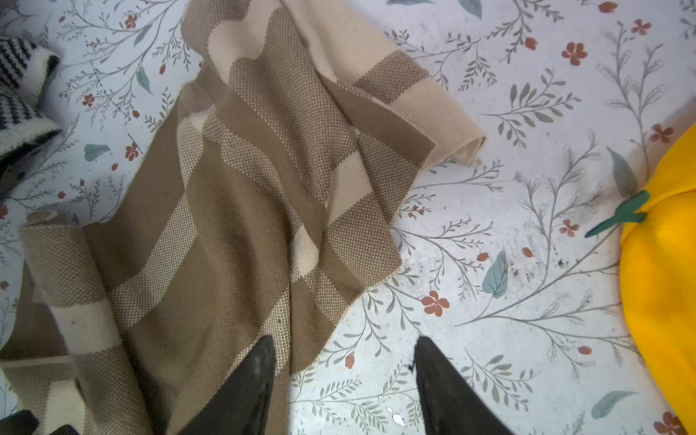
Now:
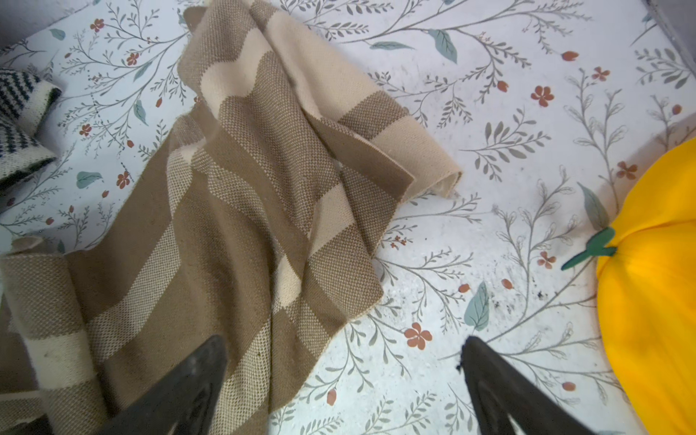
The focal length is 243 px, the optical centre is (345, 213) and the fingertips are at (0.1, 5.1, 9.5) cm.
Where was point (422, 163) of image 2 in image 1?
[444, 128]
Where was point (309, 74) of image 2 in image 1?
[322, 33]
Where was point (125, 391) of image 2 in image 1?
[151, 356]
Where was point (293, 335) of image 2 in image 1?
[311, 303]
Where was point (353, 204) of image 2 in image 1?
[371, 173]
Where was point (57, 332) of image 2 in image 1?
[82, 301]
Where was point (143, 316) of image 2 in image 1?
[162, 286]
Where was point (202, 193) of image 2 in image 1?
[215, 163]
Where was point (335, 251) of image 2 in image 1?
[352, 221]
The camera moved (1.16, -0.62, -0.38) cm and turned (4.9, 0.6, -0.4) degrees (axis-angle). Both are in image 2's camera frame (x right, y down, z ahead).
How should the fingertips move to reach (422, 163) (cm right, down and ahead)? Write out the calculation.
Match in image 1: (444, 128)
Lens distortion: small
Corrected for the turn = (444, 128) rotated by (-4.9, -0.6, 0.4) degrees = (439, 152)
Disparity in x = 439 - 422 = 17 px
Pixels from centre = 439 - 345 = 94 px
Depth = (focal length · move right - pixels from centre · move ahead) / disparity = (243 · 1.16 - 94 · (-0.38)) / 17 = (281.88 - (-35.72)) / 17 = 317.6 / 17 = 18.7 cm
Right of the camera ≈ 6.0 cm
Down from the camera ≈ -3.6 cm
From the fingertips = (right, down, depth) - fingertips = (6.0, -3.6, 18.7) - (0.1, 5.1, 9.5) = (5.9, -8.7, 9.2) cm
Between the fingers? no
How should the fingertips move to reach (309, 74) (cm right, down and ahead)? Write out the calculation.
Match in image 1: (322, 33)
Lens distortion: small
Corrected for the turn = (322, 33) rotated by (-4.9, -0.6, 0.4) degrees = (322, 63)
Disparity in x = 322 - 309 = 13 px
Pixels from centre = 322 - 345 = -23 px
Depth = (focal length · move right - pixels from centre · move ahead) / disparity = (243 · 1.16 - (-23) · (-0.38)) / 13 = (281.88 - 8.74) / 13 = 273.14 / 13 = 21.0 cm
Right of the camera ≈ -3.1 cm
Down from the camera ≈ -11.2 cm
From the fingertips = (right, down, depth) - fingertips = (-3.1, -11.2, 21.0) - (0.1, 5.1, 9.5) = (-3.2, -16.3, 11.5) cm
Between the fingers? no
